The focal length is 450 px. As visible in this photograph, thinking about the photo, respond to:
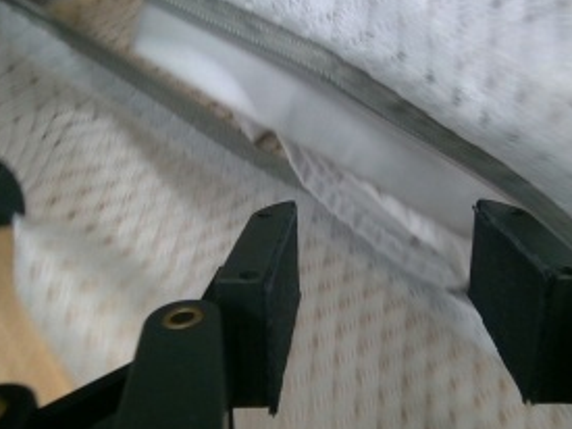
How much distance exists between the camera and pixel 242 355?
0.222ft

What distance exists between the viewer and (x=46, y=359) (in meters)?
0.135

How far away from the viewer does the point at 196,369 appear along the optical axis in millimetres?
56

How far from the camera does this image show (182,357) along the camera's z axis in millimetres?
58

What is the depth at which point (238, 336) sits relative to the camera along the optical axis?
0.068m

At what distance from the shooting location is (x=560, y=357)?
0.205 ft

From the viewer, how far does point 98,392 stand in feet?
0.200

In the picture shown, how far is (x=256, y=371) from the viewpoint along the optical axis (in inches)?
2.65

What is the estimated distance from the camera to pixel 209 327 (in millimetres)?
62
